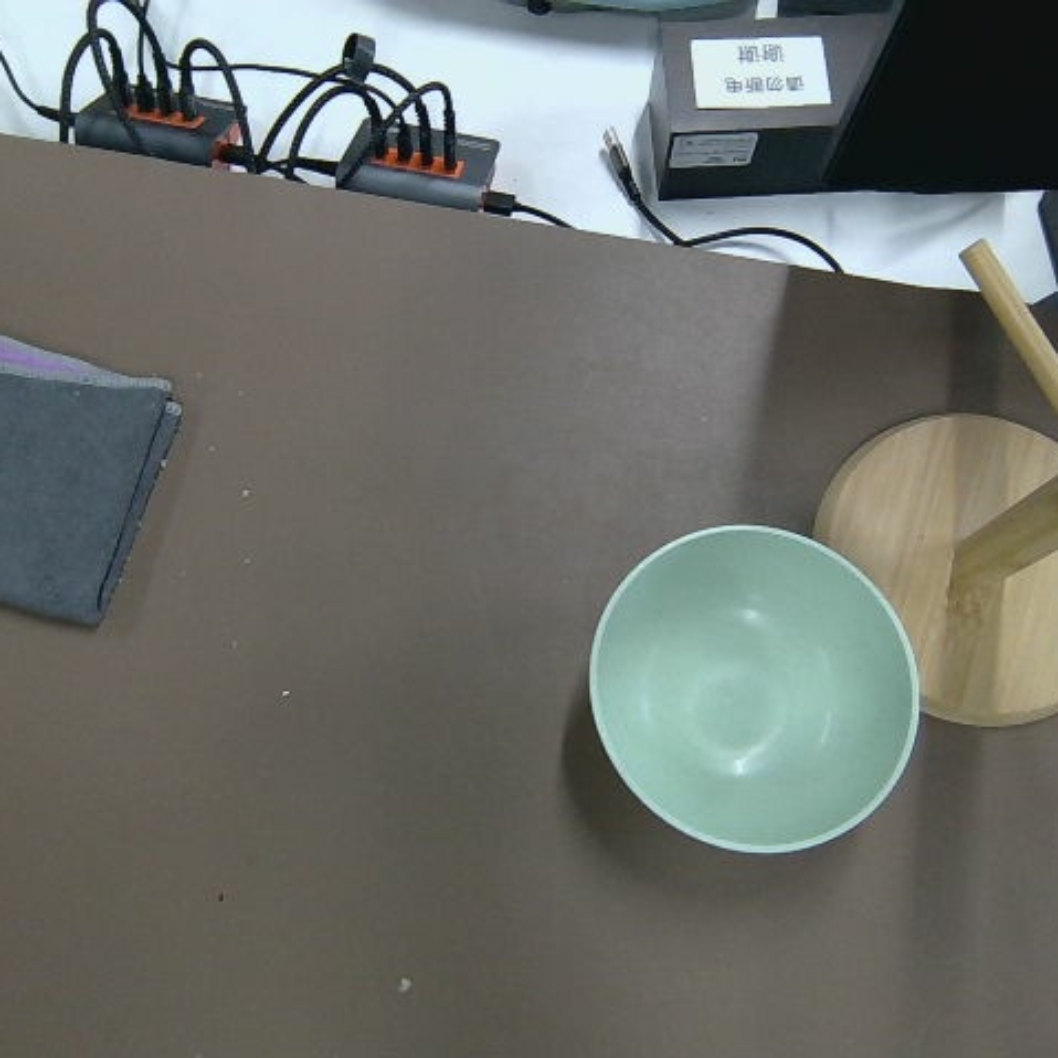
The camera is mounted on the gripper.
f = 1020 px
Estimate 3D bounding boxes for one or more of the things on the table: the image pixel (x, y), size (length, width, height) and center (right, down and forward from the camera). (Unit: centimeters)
1. light green bowl: [754, 690]; [13.1, 13.1, 5.2]; [9.3, 7.1, 44.8] cm

